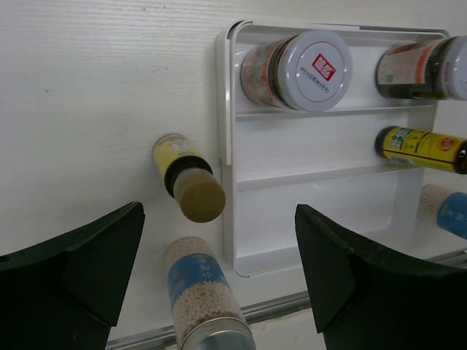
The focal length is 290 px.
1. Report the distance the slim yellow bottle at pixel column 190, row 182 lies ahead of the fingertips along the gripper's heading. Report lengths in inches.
1.0 inches
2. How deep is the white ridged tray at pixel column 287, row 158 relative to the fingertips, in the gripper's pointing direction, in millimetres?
154 millimetres
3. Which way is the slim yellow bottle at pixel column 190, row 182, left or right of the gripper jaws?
left
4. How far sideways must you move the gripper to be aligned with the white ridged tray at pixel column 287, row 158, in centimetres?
7.6 centimetres right
